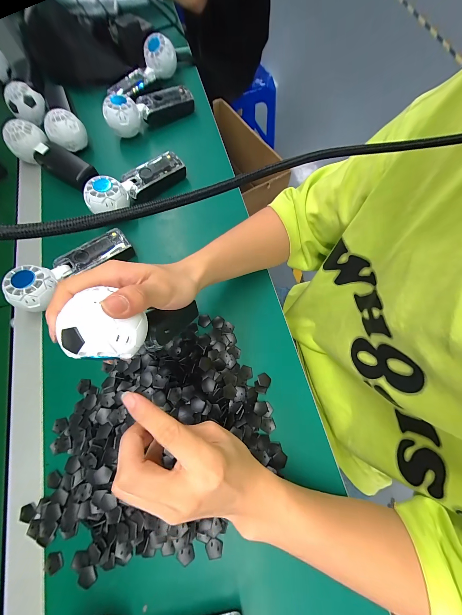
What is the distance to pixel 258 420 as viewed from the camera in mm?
305

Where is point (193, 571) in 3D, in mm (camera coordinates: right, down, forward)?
(-41, 287, 259)

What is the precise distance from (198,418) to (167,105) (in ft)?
1.830

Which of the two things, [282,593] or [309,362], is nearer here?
[282,593]

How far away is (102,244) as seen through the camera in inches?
13.99

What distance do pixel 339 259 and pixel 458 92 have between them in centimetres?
17.1

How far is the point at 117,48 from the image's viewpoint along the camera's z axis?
0.529 meters

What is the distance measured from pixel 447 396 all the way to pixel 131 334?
28.8 centimetres

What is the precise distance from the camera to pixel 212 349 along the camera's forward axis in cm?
33.1

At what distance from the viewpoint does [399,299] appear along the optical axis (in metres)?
0.247

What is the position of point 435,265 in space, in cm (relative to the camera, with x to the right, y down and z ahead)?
(17.9, -3.7, 20.9)

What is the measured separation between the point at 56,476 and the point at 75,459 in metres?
0.025

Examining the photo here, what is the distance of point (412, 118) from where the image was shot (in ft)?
0.695

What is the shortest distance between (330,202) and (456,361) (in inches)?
8.41

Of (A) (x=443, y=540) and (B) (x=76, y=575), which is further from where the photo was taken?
(B) (x=76, y=575)

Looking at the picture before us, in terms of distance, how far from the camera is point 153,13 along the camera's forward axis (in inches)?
22.27

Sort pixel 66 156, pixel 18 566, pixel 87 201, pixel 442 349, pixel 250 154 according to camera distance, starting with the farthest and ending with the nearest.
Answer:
pixel 250 154 > pixel 66 156 > pixel 87 201 > pixel 18 566 > pixel 442 349

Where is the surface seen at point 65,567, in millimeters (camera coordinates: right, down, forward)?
(-180, 284, 260)

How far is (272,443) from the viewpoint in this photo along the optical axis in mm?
299

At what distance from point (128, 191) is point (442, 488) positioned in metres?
0.557

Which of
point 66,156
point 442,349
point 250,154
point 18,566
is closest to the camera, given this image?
point 442,349

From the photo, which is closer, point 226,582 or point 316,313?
point 226,582

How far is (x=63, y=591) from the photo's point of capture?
251 millimetres
